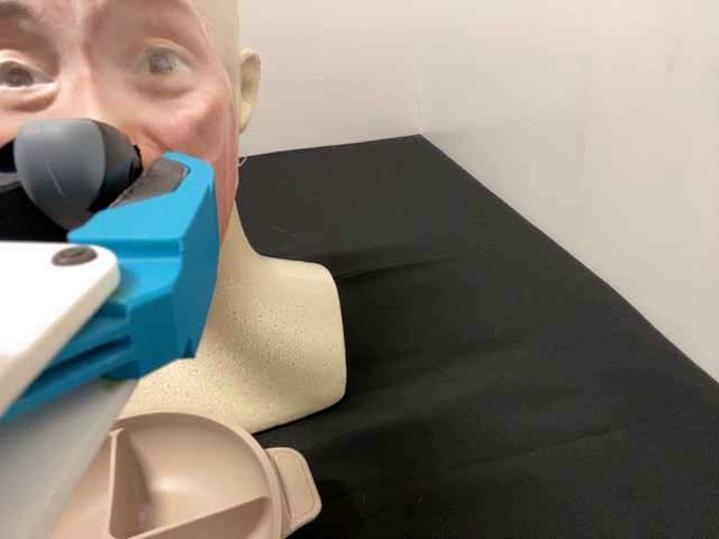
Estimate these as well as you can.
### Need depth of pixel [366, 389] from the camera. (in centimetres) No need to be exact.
Roughly 37 centimetres from the viewpoint.

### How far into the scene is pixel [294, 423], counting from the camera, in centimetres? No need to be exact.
Estimated at 35 centimetres.

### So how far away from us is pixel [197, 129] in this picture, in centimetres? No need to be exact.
Maybe 23 centimetres.

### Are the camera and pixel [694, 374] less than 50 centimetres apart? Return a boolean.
True

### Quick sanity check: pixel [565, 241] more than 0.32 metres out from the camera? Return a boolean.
True

